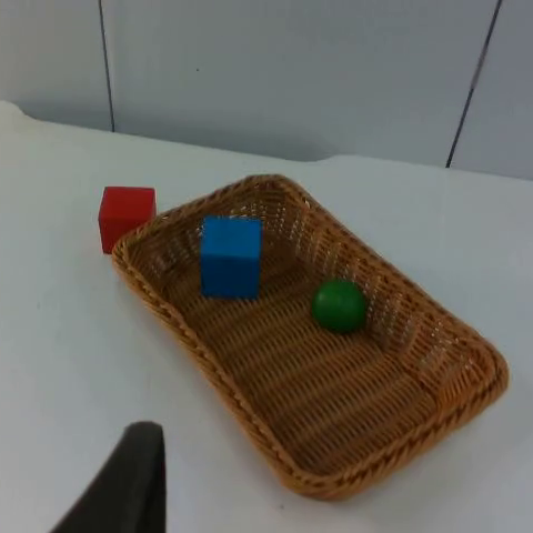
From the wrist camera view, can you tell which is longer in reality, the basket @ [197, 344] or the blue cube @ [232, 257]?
basket
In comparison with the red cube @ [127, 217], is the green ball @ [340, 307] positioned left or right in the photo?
right
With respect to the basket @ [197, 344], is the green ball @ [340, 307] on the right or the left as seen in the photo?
right
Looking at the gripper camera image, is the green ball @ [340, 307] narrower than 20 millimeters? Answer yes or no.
No
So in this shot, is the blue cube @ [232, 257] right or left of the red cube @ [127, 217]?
right
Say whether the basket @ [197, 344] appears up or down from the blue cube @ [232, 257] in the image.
down
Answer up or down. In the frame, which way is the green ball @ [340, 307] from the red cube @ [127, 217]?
down
